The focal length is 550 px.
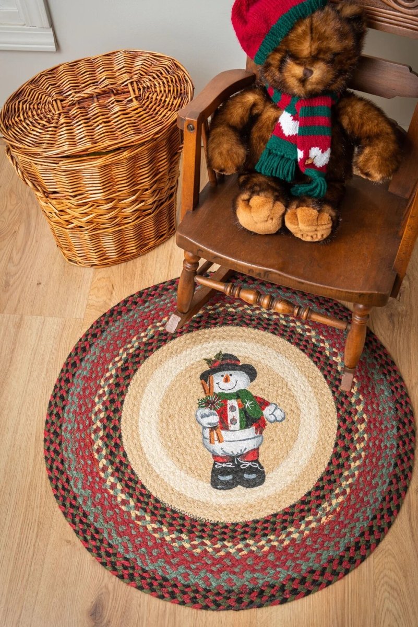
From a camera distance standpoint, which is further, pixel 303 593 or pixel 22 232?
pixel 22 232

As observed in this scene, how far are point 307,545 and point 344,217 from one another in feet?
2.39

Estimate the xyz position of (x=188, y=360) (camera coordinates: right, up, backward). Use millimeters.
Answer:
(-56, -124, -1463)

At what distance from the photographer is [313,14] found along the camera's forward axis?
1.09 m

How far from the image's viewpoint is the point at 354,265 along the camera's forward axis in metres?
1.14

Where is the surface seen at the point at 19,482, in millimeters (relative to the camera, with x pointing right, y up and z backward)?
(-447, -397, -1293)

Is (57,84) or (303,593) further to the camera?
(57,84)

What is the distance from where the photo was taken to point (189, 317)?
1505mm

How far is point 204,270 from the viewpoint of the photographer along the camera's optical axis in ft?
4.88

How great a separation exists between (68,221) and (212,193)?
1.45 feet

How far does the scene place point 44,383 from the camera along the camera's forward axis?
1.44m

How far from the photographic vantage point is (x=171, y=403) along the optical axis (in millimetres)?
1396

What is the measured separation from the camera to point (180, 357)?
147cm

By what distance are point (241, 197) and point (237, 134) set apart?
151mm

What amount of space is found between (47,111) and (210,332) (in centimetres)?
72

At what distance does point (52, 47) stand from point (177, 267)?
808 millimetres

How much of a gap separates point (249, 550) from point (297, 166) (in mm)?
858

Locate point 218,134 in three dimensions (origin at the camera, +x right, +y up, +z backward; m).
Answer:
(0.02, 0.40, -1.22)

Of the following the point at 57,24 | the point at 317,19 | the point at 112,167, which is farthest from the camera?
the point at 57,24

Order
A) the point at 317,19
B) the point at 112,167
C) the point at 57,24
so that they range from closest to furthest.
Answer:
the point at 317,19 → the point at 112,167 → the point at 57,24

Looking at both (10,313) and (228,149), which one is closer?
(228,149)

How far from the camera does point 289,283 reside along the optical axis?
3.75 ft

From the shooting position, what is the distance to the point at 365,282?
3.66ft
